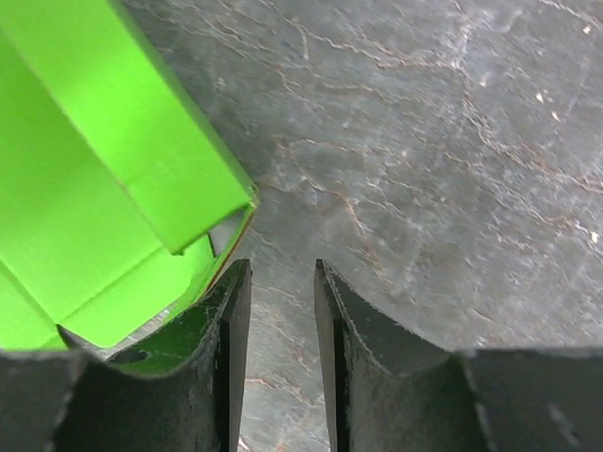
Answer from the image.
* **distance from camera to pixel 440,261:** 19.5 centimetres
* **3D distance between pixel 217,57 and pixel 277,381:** 14.1 centimetres
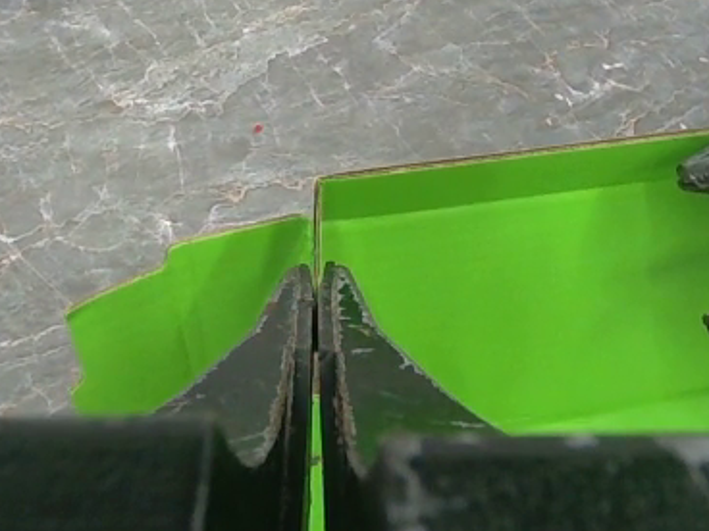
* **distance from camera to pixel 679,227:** 18.1 centimetres
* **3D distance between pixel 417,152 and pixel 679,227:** 13.8 centimetres
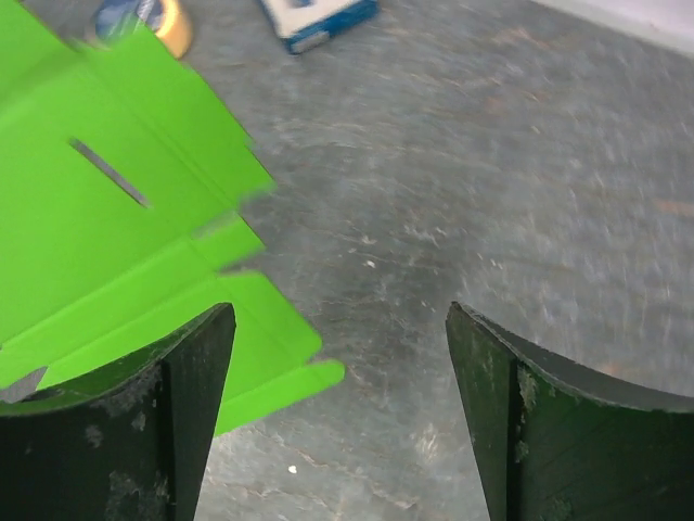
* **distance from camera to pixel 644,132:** 41.4 centimetres
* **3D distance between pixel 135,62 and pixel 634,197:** 43.4 centimetres
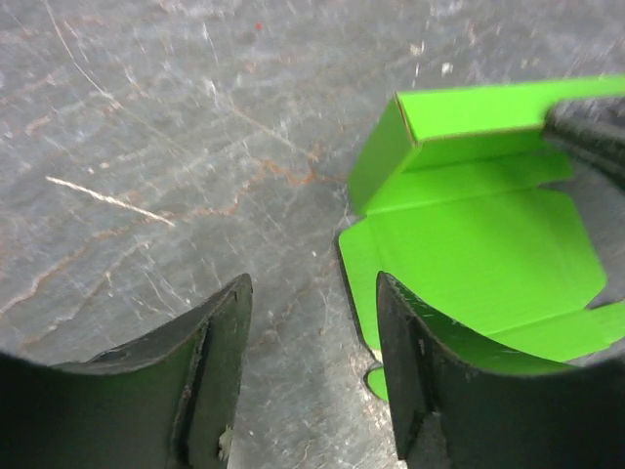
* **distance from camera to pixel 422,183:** 23.1 centimetres
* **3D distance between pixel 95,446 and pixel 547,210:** 26.2 centimetres
